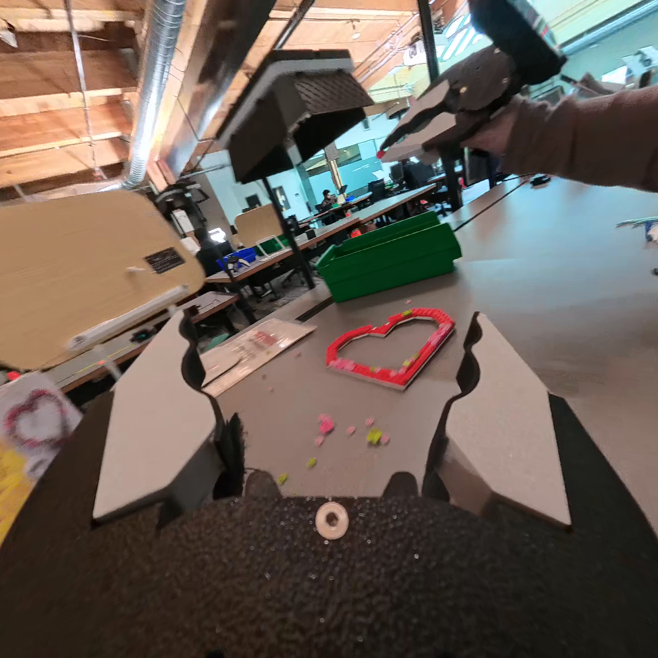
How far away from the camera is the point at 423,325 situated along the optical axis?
42.5 centimetres

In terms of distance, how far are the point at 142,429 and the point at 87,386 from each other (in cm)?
191.6

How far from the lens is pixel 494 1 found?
225 millimetres

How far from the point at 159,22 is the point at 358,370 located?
135.44 inches

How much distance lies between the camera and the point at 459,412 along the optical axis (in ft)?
0.245

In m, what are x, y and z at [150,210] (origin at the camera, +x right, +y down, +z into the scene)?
(-0.366, -0.243, 0.567)

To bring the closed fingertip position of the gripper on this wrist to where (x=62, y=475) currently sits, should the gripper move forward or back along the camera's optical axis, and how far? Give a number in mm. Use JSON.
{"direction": "back", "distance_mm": 92}

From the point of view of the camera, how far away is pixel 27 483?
0.372 metres

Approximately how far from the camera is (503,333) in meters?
0.343

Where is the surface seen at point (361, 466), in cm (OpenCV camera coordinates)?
(2.9, 12.5, 25.0)

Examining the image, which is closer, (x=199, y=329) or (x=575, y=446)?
(x=575, y=446)

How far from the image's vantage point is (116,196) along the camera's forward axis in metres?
0.528

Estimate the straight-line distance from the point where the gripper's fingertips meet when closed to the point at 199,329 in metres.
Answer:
1.759

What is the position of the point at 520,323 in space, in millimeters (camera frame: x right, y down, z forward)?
(243, -8, 350)

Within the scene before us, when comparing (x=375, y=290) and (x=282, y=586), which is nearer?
(x=282, y=586)

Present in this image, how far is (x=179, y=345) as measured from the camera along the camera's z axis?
9.9cm

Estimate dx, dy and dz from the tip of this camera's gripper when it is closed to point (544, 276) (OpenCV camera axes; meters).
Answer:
(0.334, -0.066, 0.275)

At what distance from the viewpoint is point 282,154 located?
725 millimetres

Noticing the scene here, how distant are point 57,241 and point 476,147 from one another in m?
0.631

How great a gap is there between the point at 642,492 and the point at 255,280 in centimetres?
191.5

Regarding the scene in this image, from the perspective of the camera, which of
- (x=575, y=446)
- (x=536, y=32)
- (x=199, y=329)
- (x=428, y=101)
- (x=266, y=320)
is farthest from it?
(x=199, y=329)

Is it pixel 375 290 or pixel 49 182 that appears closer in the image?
pixel 375 290

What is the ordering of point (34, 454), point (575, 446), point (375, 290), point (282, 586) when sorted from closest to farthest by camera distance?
1. point (282, 586)
2. point (575, 446)
3. point (34, 454)
4. point (375, 290)

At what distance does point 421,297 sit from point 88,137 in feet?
19.852

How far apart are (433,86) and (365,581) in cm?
46.6

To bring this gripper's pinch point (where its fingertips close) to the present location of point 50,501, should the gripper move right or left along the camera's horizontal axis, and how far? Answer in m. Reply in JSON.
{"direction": "left", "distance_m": 0.056}

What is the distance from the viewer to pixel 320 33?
4623 mm
